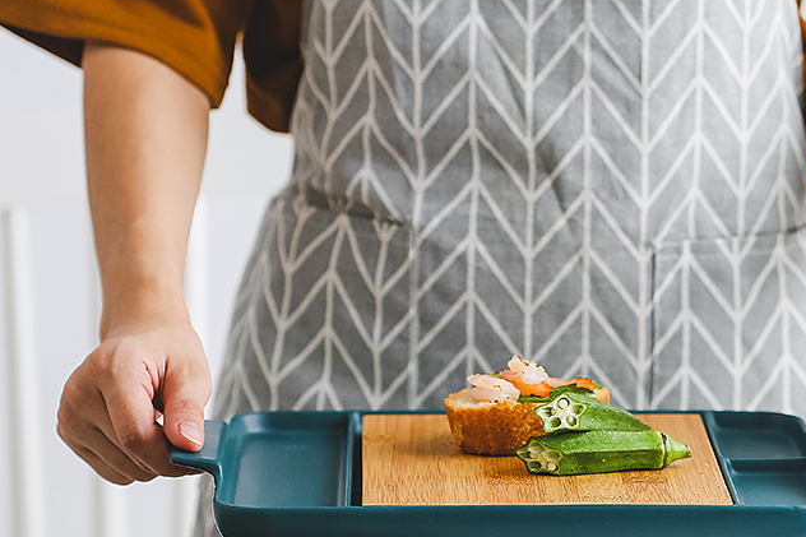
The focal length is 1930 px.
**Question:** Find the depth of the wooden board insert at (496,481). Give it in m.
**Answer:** 1.006

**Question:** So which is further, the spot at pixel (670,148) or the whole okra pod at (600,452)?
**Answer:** spot at pixel (670,148)

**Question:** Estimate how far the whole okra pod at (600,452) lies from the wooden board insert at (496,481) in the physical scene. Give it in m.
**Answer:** 0.056

